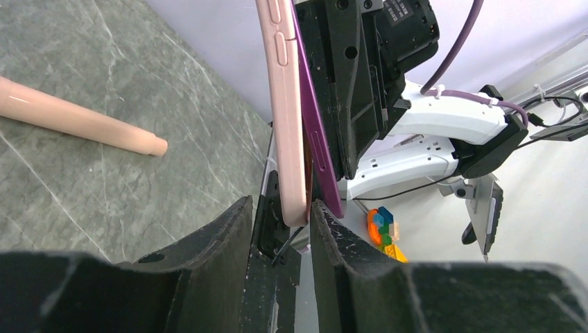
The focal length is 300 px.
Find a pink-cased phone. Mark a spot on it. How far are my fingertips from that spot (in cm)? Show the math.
Where the fingertips would meet: at (280, 203), depth ≈ 14.9 cm
Pink-cased phone: at (282, 27), depth ≈ 10.4 cm
Forward = object depth - fingertip depth = 10.4 - 14.9 = -4.5 cm
Right of the fingertips ≈ 0.2 cm
Down from the fingertips ≈ -6.7 cm
Total distance = √(forward² + right² + down²) = √((-4.5)² + 0.2² + (-6.7)²) = 8.1 cm
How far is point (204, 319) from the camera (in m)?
0.068
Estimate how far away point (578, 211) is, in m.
1.203
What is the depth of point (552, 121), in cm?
66.6
